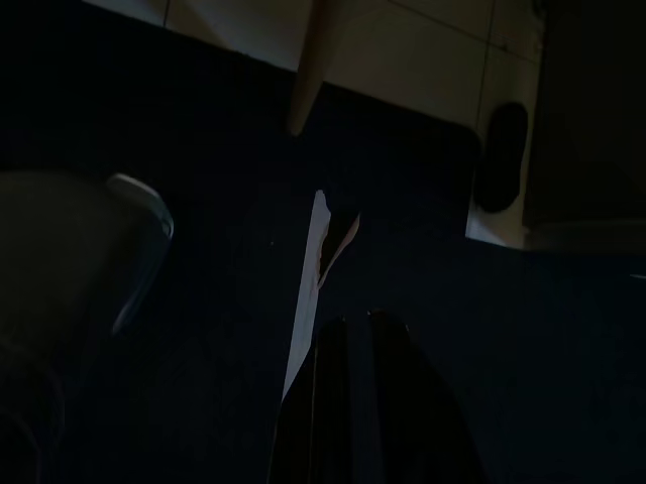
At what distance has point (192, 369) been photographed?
58.0 centimetres

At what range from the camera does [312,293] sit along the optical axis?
2.096ft

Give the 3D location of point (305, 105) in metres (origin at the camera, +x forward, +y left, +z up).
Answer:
(0.539, 0.025, 0.177)

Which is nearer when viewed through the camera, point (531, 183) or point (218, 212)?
point (218, 212)

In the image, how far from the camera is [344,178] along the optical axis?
655 millimetres

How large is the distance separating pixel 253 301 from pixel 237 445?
217 millimetres

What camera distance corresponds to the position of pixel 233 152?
595 millimetres

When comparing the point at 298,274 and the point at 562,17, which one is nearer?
the point at 298,274

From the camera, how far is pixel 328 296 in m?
0.647

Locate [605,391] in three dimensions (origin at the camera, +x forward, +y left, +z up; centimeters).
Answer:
(88.6, -62.0, -34.0)

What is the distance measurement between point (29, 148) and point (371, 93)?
1.637 feet

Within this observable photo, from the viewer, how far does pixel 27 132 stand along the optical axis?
510mm

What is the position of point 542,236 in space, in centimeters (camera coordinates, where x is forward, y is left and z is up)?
(73.4, -39.8, 0.3)

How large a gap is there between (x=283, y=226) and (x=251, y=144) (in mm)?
131

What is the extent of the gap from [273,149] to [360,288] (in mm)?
264

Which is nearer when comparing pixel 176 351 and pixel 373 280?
pixel 176 351

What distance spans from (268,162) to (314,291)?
21.3 centimetres

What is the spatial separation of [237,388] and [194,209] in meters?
0.274

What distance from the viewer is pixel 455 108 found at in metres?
0.728

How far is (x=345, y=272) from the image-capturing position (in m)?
0.657

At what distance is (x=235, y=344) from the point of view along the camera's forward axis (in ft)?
1.972
